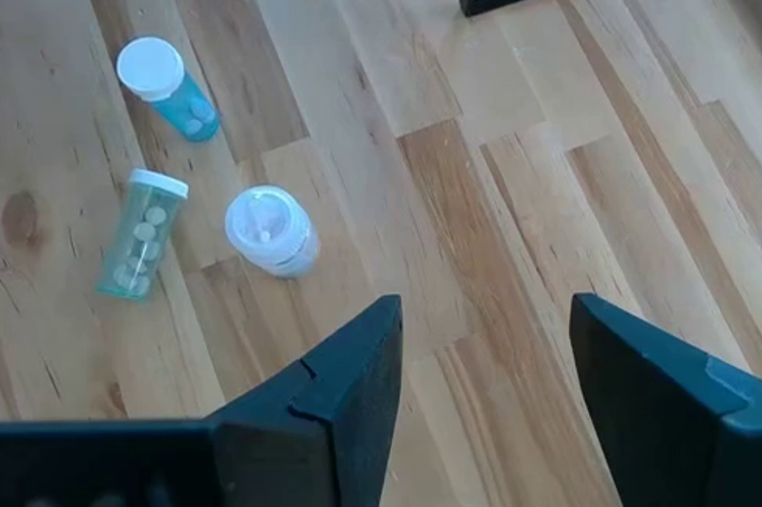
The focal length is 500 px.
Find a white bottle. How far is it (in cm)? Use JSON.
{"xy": [272, 235], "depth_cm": 21.4}
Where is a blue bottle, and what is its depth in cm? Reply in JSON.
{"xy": [151, 72], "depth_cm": 22.2}
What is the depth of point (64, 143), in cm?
27.0
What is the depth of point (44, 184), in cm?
26.4
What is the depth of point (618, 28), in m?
0.326
